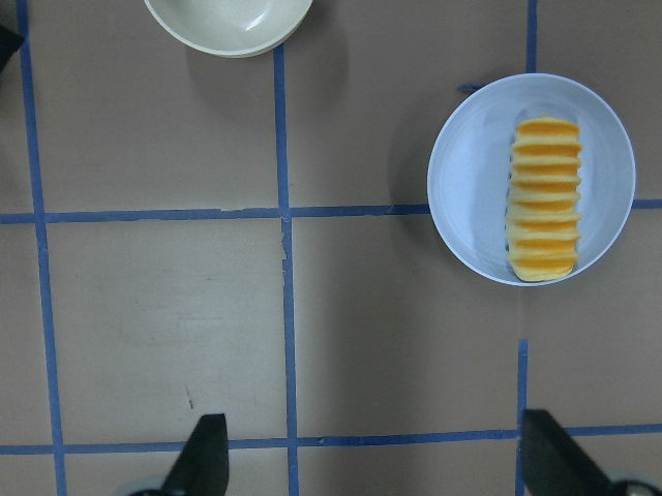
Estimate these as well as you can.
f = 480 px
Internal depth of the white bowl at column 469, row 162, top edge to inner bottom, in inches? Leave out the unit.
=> 1
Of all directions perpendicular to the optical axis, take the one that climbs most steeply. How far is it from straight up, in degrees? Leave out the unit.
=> 84
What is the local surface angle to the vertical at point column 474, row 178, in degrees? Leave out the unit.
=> 87
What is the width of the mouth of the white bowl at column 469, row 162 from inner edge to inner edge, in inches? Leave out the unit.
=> 7
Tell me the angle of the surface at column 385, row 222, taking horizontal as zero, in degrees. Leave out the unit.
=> 0
